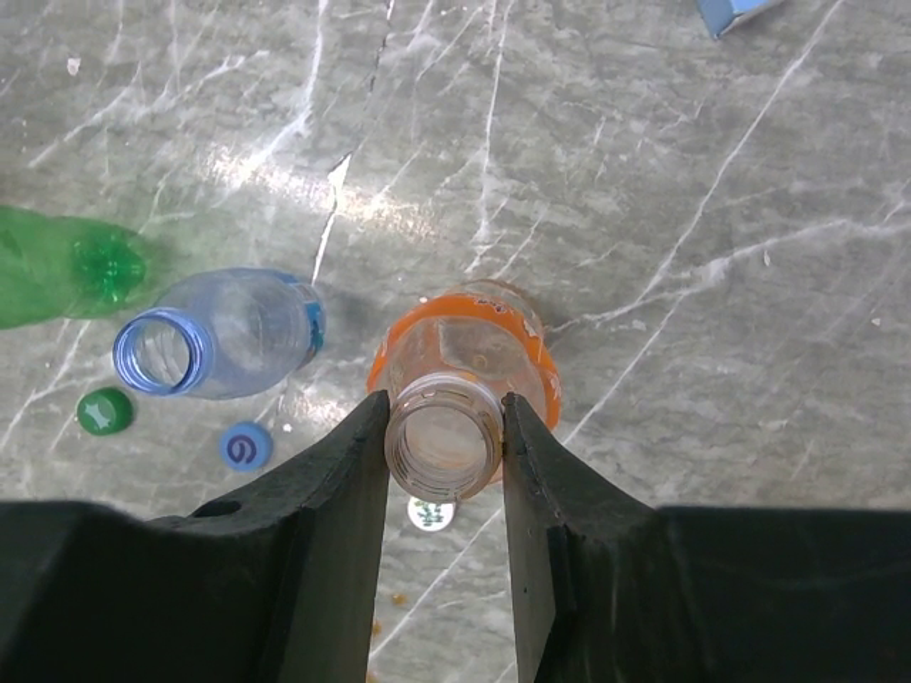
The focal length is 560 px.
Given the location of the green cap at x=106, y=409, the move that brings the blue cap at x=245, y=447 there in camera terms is 88 mm to the left, 25 mm up and 4 mm back.
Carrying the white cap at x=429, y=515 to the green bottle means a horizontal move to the left in the frame.
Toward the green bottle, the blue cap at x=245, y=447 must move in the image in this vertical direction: up.
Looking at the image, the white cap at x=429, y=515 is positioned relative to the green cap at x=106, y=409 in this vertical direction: down.
